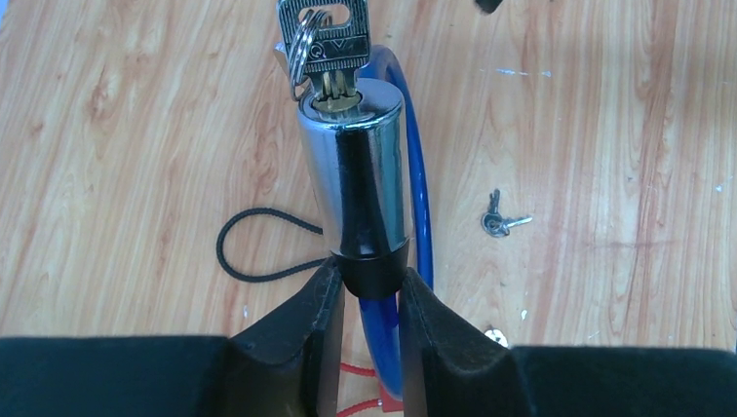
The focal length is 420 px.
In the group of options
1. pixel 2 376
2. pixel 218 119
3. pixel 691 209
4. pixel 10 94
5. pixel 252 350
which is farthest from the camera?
pixel 10 94

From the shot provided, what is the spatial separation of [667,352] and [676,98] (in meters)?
0.359

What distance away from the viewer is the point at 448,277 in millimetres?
319

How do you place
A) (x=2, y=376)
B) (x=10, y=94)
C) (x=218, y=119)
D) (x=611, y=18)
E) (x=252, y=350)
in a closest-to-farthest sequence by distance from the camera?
(x=2, y=376) < (x=252, y=350) < (x=611, y=18) < (x=218, y=119) < (x=10, y=94)

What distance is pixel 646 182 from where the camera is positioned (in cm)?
30.4

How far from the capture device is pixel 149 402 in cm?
3.1

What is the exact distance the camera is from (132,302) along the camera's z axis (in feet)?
1.200

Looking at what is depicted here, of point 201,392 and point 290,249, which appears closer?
point 201,392

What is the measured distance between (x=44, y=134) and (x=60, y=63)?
0.248 feet

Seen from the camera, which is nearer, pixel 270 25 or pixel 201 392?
pixel 201 392

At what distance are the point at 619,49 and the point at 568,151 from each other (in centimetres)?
9.2

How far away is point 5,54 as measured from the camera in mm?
447

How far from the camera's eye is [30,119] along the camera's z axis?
1.394ft

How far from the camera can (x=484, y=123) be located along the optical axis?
0.336m

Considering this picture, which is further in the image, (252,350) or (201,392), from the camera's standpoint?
(252,350)

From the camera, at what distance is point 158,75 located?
0.406m

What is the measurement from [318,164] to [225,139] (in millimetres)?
309

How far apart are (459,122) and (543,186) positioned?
3.26 inches

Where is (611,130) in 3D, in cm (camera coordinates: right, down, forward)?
(18.5, -6.0, 31.6)

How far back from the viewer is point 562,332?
296mm

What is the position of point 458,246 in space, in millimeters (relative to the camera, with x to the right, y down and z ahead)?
(69, 30, 322)

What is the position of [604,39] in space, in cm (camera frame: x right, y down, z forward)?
(18.7, -13.4, 33.0)

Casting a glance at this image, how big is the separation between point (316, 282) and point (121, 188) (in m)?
0.348
